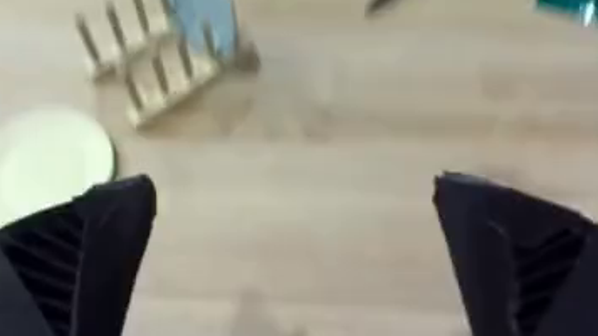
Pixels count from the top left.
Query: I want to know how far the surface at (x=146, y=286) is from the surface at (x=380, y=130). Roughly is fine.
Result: Looks like 0.22 meters.
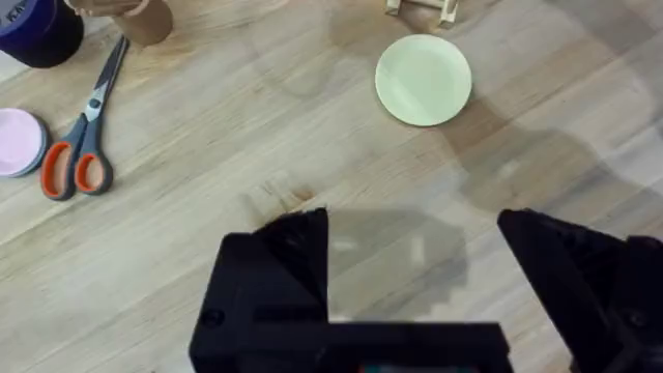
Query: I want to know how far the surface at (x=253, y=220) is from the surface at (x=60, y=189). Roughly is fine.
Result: Looks like 0.23 meters.
